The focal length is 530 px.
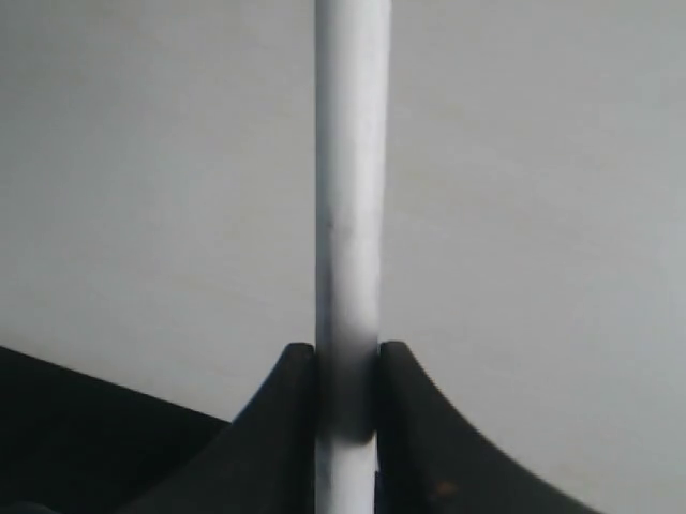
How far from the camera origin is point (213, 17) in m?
0.22

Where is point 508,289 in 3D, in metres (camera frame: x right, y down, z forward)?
(0.078, 0.025, 0.247)

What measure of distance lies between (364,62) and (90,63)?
0.19 meters

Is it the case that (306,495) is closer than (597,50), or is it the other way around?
(306,495)

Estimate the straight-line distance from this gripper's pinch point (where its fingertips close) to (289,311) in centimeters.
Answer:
14.6

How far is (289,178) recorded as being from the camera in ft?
0.79

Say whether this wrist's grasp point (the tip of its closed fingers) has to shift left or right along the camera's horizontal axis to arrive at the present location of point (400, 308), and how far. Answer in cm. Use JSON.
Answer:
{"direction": "right", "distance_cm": 2.7}

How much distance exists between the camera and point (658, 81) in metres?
0.21

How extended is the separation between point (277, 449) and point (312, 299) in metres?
0.18

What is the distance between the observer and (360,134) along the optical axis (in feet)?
0.31

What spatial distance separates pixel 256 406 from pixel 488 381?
20.2 cm

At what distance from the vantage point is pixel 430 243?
0.24 metres

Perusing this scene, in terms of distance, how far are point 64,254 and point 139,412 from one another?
0.10m

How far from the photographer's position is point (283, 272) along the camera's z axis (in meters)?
0.26

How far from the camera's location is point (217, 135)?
237 millimetres

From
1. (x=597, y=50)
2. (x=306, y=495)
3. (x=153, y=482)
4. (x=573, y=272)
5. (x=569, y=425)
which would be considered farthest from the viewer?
(x=153, y=482)

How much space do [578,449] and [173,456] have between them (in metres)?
0.22

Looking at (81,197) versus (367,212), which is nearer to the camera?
(367,212)

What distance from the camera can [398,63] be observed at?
22.0 cm

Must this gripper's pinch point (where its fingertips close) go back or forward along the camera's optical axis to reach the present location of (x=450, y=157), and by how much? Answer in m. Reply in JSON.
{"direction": "forward", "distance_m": 0.110}

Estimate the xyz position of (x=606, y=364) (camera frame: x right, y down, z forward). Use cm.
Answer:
(12.6, 6.1, 25.5)

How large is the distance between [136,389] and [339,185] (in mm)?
241

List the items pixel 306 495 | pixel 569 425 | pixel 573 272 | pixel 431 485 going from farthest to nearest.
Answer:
pixel 569 425 > pixel 573 272 > pixel 306 495 > pixel 431 485

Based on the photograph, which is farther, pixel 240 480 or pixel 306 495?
pixel 306 495

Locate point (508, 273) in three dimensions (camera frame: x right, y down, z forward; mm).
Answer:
(77, 17, 245)

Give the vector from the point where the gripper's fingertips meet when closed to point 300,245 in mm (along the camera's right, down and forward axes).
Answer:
(-21, -29, 131)

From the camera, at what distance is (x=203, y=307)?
0.878 ft
